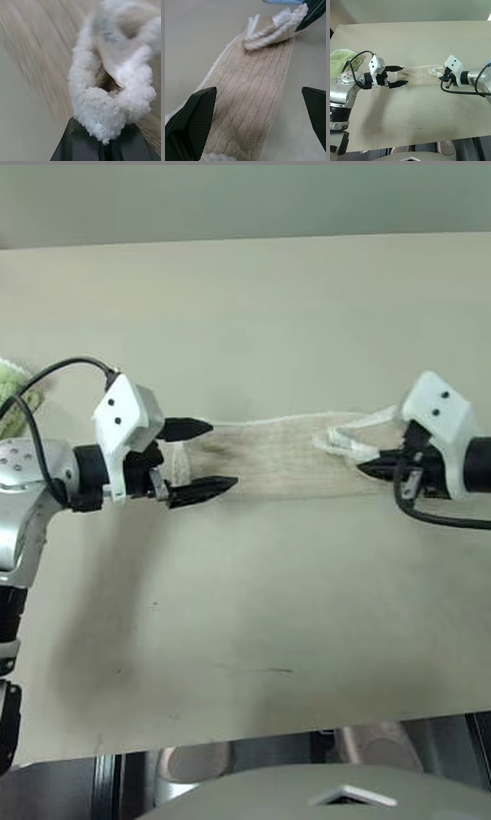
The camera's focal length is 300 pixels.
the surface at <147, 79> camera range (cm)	8.8
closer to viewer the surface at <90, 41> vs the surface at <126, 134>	surface at <126, 134>
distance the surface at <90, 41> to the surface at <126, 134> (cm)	3.7
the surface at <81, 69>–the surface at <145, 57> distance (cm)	2.1
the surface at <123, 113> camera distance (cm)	7.8
